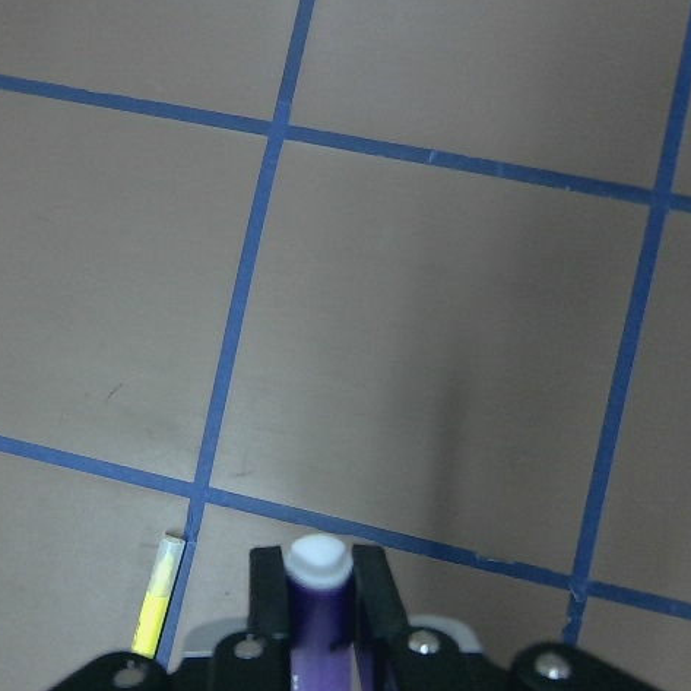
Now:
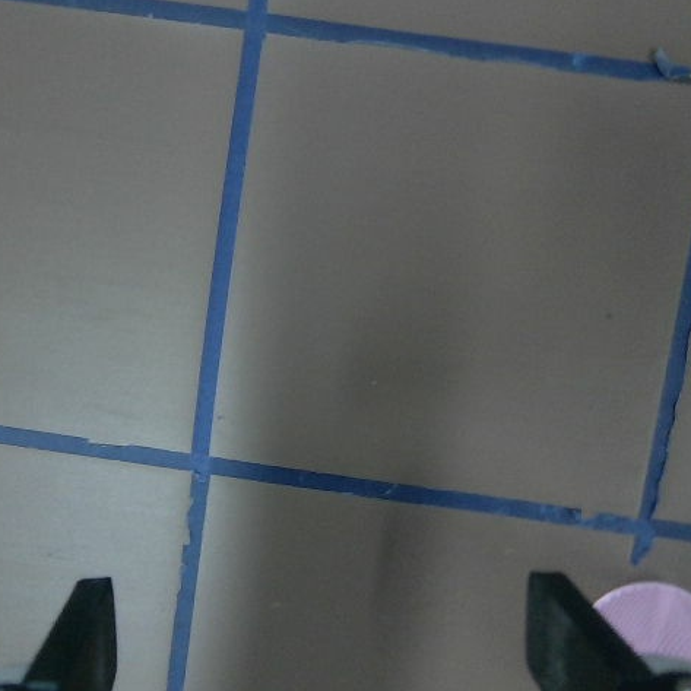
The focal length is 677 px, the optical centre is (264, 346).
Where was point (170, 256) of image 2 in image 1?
[568, 394]
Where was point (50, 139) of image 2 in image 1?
[466, 285]
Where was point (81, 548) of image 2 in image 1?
hidden
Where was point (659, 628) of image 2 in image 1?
out of view
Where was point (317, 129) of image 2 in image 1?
out of view
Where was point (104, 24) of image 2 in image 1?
[523, 192]
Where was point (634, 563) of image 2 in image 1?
out of view
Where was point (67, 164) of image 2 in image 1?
[480, 307]
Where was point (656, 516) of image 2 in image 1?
out of view
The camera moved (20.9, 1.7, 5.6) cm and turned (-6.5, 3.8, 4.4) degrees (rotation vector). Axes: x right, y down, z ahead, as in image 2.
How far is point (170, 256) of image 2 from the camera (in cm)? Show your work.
In image 1: (568, 394)
Lens distortion: small
With the camera's turn undone = (568, 394) rotated by (6.5, -3.8, -4.4) degrees = (515, 296)
Parallax in x = 515 - 170 = 345 px
Pixels from centre = 515 - 264 = 251 px
Depth = (focal length × move right - pixels from centre × move ahead) / parallax = (677 × 20.9 - 251 × 5.6) / 345 = (14149.3 - 1405.6) / 345 = 12743.7 / 345 = 36.9 cm
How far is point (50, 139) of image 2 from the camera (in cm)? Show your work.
In image 1: (466, 285)
Lens distortion: small
With the camera's turn undone = (466, 285) rotated by (6.5, -3.8, -4.4) degrees = (413, 194)
Parallax in x = 413 - 50 = 363 px
Pixels from centre = 413 - 264 = 149 px
Depth = (focal length × move right - pixels from centre × move ahead) / parallax = (677 × 20.9 - 149 × 5.6) / 363 = (14149.3 - 834.4) / 363 = 13314.9 / 363 = 36.7 cm
